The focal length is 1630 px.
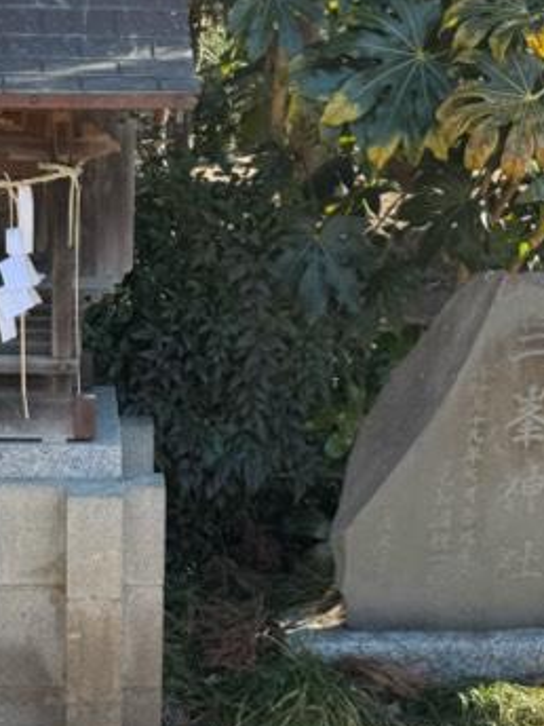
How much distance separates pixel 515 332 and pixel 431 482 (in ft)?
1.98

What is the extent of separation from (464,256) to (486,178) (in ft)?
1.04

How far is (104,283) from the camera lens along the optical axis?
5341 mm

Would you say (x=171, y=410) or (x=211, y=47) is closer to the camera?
(x=171, y=410)

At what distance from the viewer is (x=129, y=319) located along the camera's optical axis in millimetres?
6524

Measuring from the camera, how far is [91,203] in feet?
17.4

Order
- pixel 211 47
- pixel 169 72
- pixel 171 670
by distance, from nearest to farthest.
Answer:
pixel 169 72 < pixel 171 670 < pixel 211 47

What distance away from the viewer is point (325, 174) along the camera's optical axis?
6.67 meters

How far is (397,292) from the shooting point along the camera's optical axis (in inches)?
258

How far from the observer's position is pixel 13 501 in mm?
5084

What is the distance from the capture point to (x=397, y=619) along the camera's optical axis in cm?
596

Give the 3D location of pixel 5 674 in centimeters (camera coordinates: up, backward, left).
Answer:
(-102, -522, 87)

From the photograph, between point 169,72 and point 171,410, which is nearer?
point 169,72

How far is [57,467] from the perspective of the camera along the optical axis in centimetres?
514

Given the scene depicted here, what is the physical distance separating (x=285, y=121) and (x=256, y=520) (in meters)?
1.81

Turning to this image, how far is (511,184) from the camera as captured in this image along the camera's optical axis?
612 cm

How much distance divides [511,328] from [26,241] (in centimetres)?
184

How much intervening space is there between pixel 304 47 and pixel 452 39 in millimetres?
514

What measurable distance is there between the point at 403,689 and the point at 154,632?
95 cm

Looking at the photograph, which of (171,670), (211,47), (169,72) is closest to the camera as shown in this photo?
(169,72)

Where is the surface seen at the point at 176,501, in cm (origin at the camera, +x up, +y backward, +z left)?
(-56, -658, 39)

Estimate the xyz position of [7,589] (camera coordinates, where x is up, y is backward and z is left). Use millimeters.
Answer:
(-728, -5153, 851)
